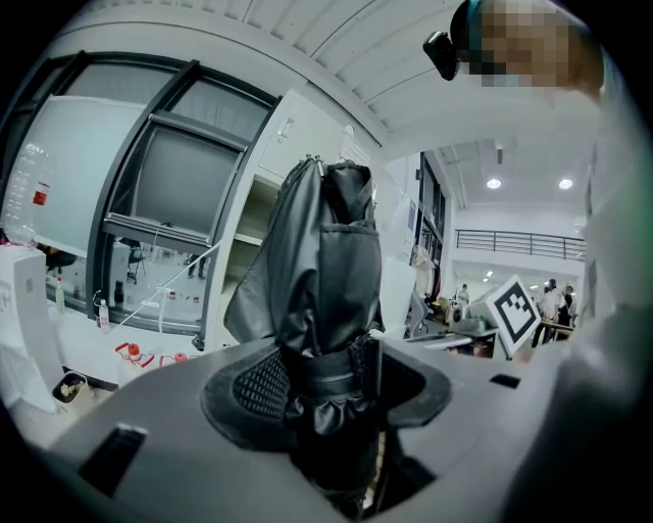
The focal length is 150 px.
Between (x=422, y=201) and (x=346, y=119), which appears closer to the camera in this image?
(x=346, y=119)

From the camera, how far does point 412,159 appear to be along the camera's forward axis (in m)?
2.27

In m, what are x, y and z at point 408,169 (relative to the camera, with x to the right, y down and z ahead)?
(1.361, -1.548, 2.167)

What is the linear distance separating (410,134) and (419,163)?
1.51 m

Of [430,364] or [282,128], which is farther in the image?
[282,128]

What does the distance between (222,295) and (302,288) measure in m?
0.50

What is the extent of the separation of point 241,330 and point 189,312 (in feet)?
5.37

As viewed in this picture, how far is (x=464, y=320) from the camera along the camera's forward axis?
0.510 ft

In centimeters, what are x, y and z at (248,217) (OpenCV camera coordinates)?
(-45.6, -26.0, 82.0)

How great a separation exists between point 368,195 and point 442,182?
6.05 metres

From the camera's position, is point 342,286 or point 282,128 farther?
point 282,128

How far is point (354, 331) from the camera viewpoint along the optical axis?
0.07m

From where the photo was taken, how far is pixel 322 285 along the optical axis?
70mm

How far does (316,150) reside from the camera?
1.956 feet

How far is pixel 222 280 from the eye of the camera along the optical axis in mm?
433

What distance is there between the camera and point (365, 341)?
71 millimetres

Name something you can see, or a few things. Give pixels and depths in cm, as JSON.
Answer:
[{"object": "umbrella", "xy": [328, 275], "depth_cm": 7.0}]

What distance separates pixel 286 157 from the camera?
517 millimetres
